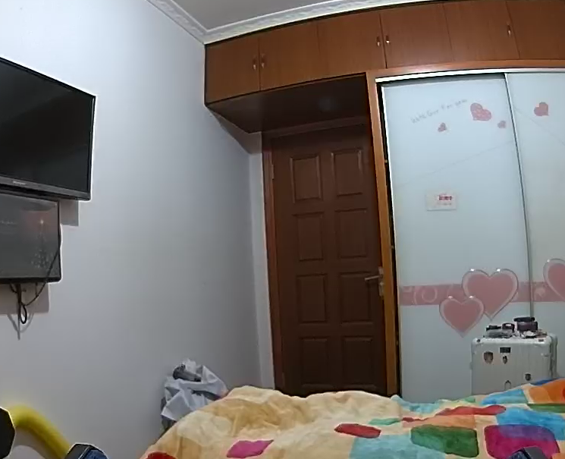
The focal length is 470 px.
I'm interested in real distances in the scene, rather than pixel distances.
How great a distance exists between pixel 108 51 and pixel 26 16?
51.9 cm

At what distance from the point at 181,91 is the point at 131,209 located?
87.5cm

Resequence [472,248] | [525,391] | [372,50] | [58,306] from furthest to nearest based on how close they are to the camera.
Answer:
1. [372,50]
2. [472,248]
3. [58,306]
4. [525,391]

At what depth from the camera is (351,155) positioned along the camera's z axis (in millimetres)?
3163

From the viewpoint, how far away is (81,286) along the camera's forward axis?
171.2 centimetres

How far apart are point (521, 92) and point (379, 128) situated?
80.6 cm

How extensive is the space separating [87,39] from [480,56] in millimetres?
1951

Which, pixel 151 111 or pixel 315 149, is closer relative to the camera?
pixel 151 111

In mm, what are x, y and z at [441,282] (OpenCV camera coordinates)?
(804, 252, 2271)

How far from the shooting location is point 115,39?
2051 millimetres

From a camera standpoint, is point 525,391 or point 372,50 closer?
point 525,391

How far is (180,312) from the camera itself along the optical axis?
235.4 cm

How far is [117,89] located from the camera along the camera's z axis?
2049mm

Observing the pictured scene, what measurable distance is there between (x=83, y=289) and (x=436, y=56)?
2100 mm

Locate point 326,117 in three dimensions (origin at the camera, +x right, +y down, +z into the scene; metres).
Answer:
(0.293, -0.782, 3.177)

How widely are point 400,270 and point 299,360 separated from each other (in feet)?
3.736

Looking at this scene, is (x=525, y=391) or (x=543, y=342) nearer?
(x=525, y=391)

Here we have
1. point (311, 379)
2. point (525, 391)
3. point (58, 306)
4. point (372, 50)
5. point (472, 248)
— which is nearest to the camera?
point (525, 391)

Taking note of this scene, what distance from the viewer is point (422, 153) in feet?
7.840

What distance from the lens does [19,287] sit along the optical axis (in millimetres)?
1411

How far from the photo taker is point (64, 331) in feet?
5.198

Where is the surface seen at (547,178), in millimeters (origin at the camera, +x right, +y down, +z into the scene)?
(1331, -313, 2113)

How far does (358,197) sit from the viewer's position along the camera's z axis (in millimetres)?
3106
